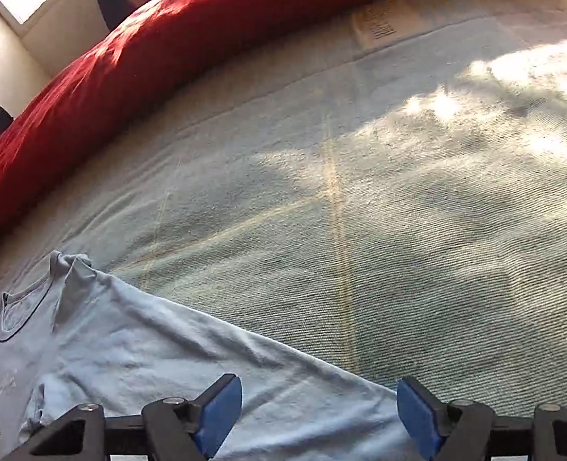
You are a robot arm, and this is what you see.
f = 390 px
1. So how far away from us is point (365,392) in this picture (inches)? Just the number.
6.4
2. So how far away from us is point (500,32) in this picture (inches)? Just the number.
12.0
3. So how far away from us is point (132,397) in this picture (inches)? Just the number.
8.7
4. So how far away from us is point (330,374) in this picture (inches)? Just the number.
7.0
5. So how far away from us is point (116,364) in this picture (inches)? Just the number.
9.8
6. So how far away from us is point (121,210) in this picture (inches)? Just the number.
16.3
